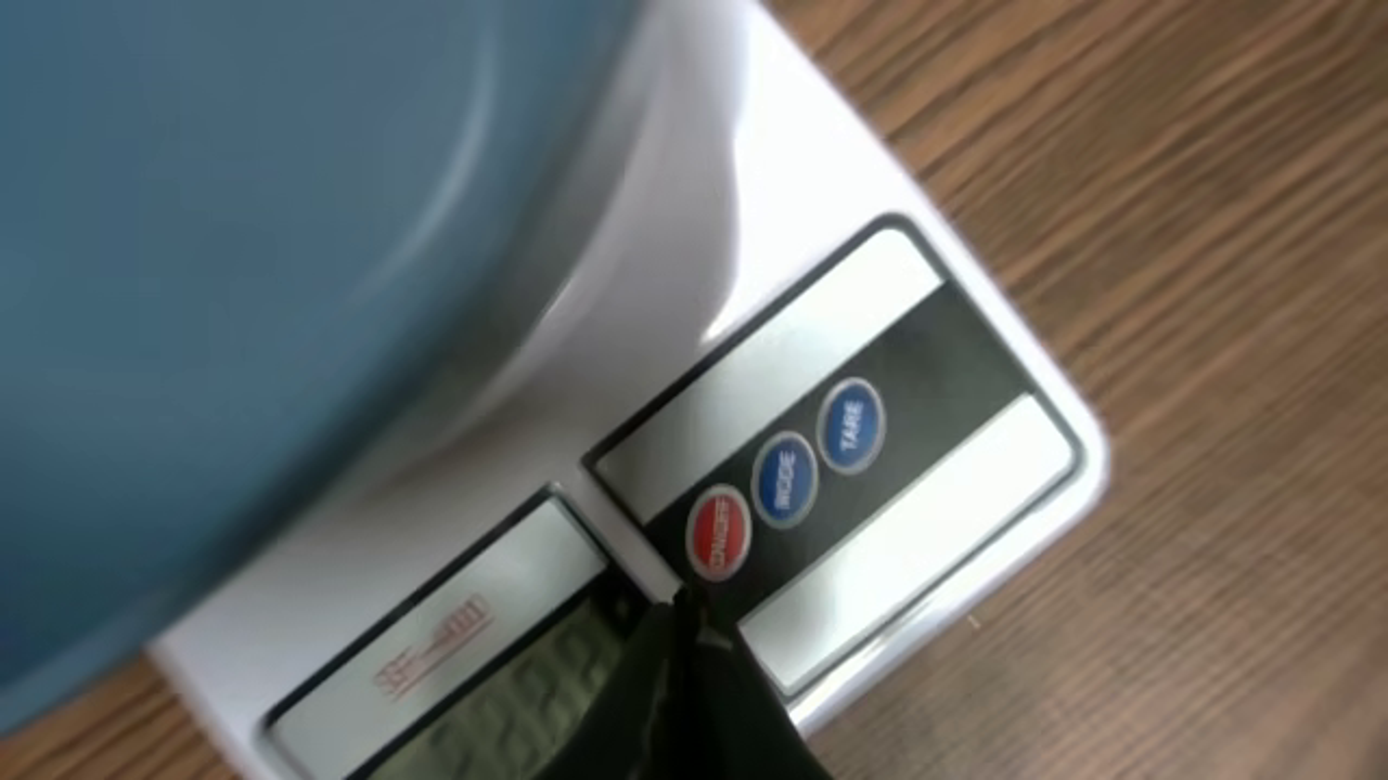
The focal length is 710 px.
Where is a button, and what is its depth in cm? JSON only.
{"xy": [788, 469], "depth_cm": 11.9}
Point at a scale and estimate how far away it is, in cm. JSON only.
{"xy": [777, 425], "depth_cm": 11.8}
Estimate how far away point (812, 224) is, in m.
0.12
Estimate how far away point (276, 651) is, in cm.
12.0
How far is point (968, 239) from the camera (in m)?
0.14
